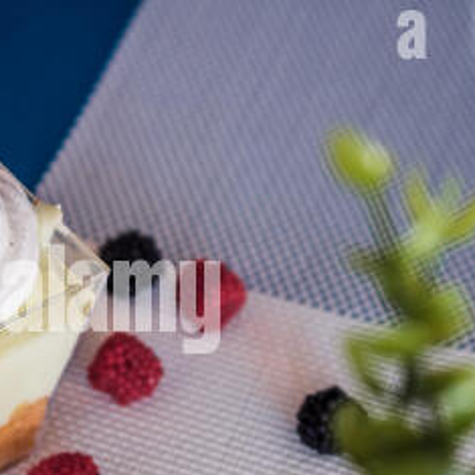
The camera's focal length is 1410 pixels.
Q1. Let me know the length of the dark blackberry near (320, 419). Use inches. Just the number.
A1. 0.7

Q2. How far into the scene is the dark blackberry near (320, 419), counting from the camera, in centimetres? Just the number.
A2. 38.0

